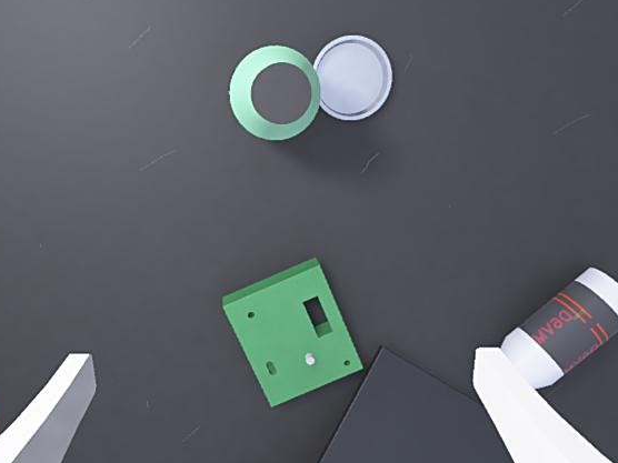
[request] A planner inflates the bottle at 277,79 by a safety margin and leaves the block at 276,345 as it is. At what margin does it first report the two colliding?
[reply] 10 cm.
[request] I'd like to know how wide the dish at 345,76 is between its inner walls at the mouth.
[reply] 5 cm.
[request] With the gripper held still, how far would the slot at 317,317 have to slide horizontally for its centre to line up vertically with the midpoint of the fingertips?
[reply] 12 cm.
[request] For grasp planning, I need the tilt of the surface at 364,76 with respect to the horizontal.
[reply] 0 deg.
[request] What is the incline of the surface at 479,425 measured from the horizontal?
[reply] 16 deg.
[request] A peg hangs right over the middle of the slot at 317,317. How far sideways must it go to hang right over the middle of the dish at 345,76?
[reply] 17 cm.
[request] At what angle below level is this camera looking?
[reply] 74 deg.
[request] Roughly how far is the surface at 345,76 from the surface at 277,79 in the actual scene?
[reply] 12 cm.
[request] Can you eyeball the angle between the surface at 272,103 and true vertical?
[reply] 90 deg.
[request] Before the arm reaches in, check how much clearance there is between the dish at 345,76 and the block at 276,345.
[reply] 10 cm.
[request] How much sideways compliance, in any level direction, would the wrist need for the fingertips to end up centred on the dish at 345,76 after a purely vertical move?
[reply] 10 cm.
